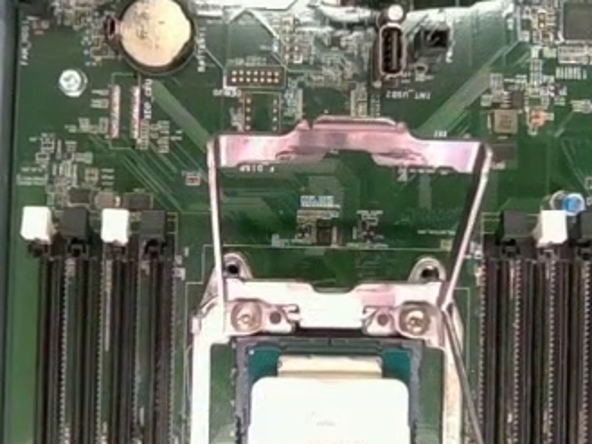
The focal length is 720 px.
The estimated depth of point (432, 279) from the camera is 8.0in.
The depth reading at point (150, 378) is 7.8in.
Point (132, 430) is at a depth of 7.9in.
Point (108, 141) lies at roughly 7.9in from the camera.
